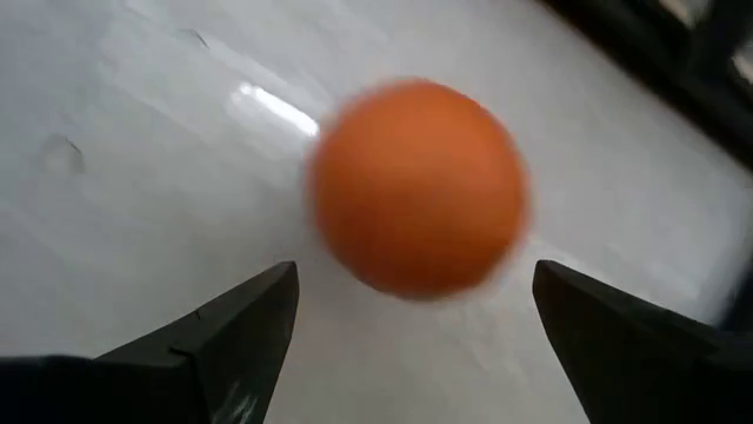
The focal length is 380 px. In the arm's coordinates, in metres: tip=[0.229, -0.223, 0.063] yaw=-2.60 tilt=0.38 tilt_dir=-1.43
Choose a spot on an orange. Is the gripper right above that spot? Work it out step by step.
Orange: pixel (419, 187)
Where the gripper would land: (413, 274)
Gap right in the picture ≈ 0.000 m
Gap up in the picture ≈ 0.026 m
Picture right, in the arm's axes = (cos(yaw), sin(yaw)) = (cos(-2.60), sin(-2.60)) = (-0.857, -0.516)
Picture up, in the arm's axes = (-sin(yaw), cos(yaw)) = (0.516, -0.857)
Move = gap right * picture right + gap up * picture up = 0.000 * (-0.857, -0.516) + 0.026 * (0.516, -0.857) = (0.013, -0.022) m
Target = tip + move = (0.229, -0.223) + (0.013, -0.022) = (0.242, -0.245) m
Distance to move = sqrt(0.013^2 + (-0.022)^2) = 0.026 m
Lined up (within 0.02 m)? 0.026 >= 0.02, so no
